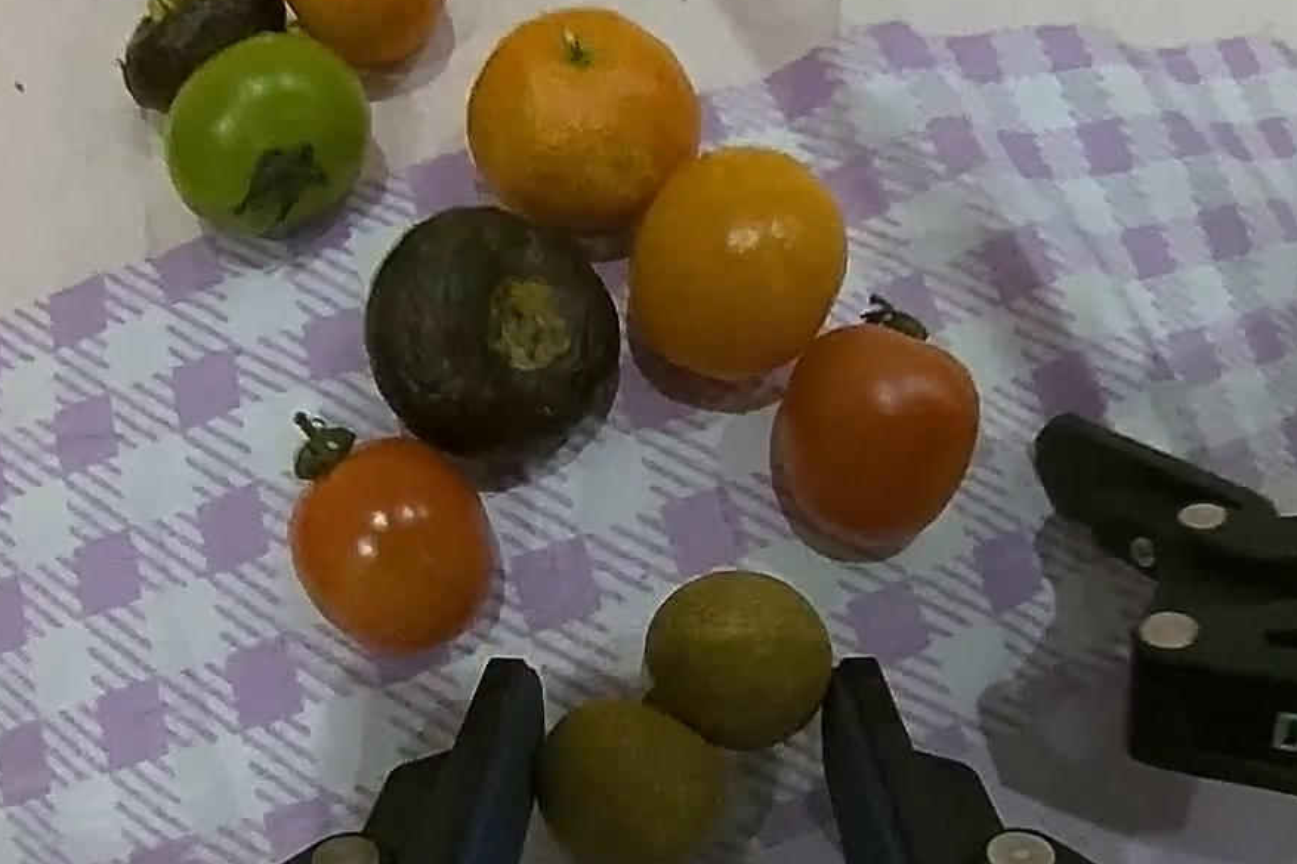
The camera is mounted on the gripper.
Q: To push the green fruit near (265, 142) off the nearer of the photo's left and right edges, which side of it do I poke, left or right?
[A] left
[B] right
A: [B]
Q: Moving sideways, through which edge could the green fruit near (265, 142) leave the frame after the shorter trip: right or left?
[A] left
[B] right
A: [A]
